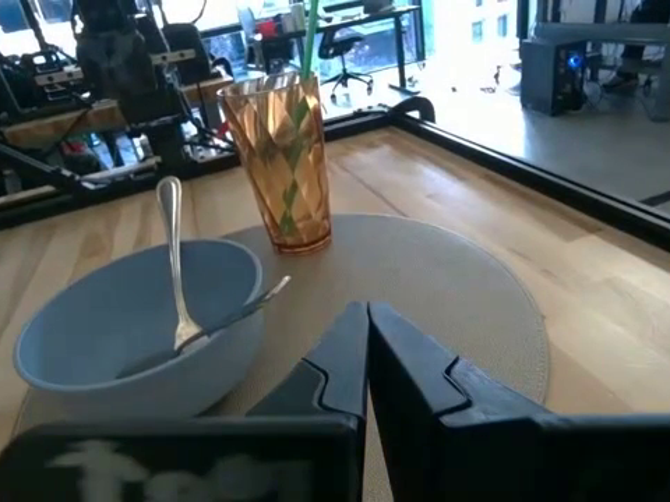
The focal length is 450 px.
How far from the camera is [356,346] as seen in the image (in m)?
0.08

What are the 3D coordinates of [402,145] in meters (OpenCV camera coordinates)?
(0.101, -0.157, 0.680)

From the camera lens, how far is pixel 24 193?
0.73 m

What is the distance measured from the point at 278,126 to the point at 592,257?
0.28 metres

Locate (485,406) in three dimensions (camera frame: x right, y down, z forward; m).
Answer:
(0.020, 0.021, 0.061)

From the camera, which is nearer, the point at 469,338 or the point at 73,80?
the point at 469,338

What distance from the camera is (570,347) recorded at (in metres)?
0.29

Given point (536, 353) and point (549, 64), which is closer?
point (536, 353)

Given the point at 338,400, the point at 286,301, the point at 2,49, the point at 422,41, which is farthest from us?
the point at 422,41

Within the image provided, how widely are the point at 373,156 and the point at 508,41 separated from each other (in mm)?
4704

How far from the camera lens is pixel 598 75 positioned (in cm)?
343.8

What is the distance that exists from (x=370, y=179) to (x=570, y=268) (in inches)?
11.32

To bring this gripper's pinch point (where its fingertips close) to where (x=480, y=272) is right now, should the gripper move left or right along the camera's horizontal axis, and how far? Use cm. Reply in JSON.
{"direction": "right", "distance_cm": 11.0}

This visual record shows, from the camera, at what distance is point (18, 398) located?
33.1 centimetres

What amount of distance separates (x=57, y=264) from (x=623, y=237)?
0.58 meters

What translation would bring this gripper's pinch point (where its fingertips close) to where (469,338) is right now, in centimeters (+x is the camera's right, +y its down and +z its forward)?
(8.2, 4.1, 19.9)

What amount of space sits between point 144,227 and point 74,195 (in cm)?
18.4

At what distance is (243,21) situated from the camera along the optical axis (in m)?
4.19

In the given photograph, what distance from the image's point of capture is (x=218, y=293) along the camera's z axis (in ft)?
1.10

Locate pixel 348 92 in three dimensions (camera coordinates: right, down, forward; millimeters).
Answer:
(133, -1618, 4637)

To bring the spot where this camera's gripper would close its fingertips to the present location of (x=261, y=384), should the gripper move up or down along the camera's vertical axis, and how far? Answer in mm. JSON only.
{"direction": "down", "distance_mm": 71}

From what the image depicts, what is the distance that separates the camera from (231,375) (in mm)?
263

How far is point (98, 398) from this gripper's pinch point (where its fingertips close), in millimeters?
178

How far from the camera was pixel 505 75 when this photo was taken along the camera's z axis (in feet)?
13.70

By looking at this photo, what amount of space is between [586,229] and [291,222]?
0.27 metres

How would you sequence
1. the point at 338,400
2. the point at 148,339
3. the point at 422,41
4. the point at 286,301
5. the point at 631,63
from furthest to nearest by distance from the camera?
the point at 422,41
the point at 631,63
the point at 286,301
the point at 148,339
the point at 338,400

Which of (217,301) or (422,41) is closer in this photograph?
(217,301)
